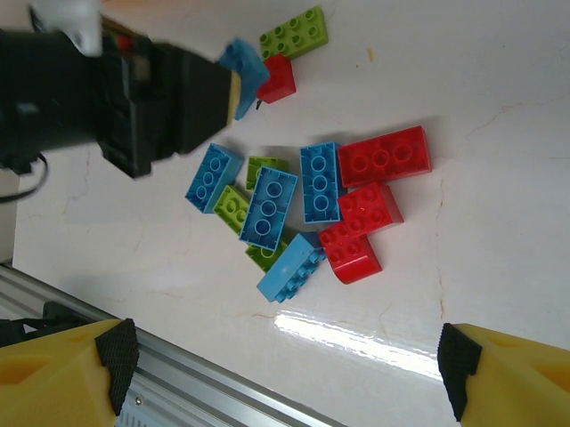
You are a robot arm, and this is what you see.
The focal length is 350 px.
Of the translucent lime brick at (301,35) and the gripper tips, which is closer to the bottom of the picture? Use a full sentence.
The gripper tips are nearer the bottom of the picture than the translucent lime brick at (301,35).
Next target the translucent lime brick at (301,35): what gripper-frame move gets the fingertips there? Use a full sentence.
The three-part move needed to put the fingertips on the translucent lime brick at (301,35) is 12mm right, 75mm up and 279mm forward.
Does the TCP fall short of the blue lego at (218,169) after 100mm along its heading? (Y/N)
Y
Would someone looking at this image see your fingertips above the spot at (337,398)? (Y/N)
Y.
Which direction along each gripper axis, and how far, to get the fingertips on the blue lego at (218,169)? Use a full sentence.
In the tool frame, the offset from the fingertips to the blue lego at (218,169) is 66mm left, 42mm down and 251mm forward.
